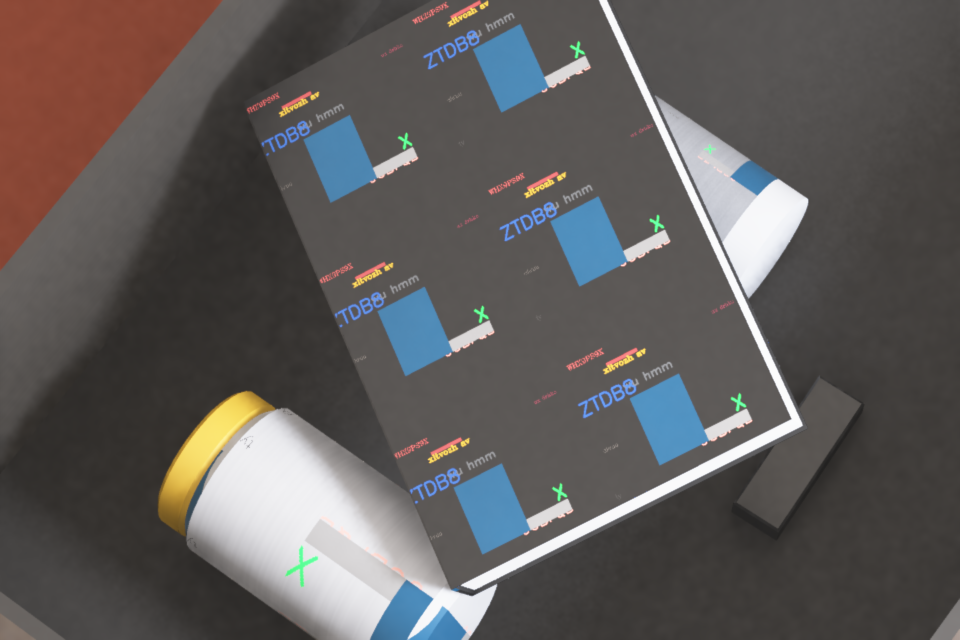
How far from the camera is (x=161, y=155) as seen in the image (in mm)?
1694

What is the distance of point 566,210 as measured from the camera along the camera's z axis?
163.8 centimetres

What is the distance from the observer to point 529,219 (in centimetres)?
164.2

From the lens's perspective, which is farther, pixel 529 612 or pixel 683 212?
pixel 529 612

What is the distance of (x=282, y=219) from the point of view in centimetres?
180.9

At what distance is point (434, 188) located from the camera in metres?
1.657

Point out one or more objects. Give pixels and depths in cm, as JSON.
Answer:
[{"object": "jar", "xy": [310, 529], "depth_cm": 166.2}]

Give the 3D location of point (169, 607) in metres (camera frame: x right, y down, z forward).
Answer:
(-0.137, 0.127, 1.752)

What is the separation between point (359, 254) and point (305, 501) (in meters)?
0.106

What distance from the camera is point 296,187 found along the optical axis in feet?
5.501

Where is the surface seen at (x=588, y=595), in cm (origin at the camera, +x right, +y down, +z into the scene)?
(4.8, 12.1, 175.2)

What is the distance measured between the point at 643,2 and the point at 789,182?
11.1 centimetres

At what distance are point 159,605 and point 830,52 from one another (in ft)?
1.313

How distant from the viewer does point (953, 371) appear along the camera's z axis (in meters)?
1.783

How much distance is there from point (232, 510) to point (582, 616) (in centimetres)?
17.5

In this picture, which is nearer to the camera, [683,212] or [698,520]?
[683,212]

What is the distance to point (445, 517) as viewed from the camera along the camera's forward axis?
163.2 cm
